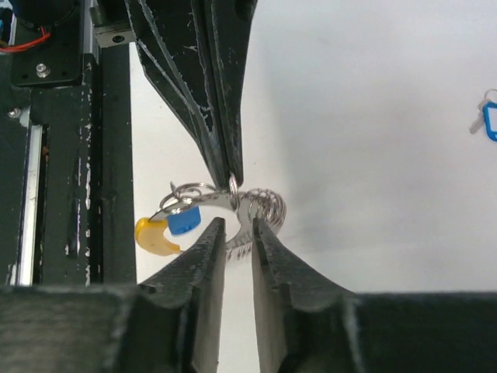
- Which direction, left or right, aligns the end effector with the tiny blue-headed key located at (494, 112)? Answer in a sentence.
- In the photo, the tiny blue-headed key located at (494, 112) is found to the right of the gripper.
- After a 40 cm push forward along its pointing axis, is the end effector still shy of the tiny blue-headed key located at (494, 112)?
- no
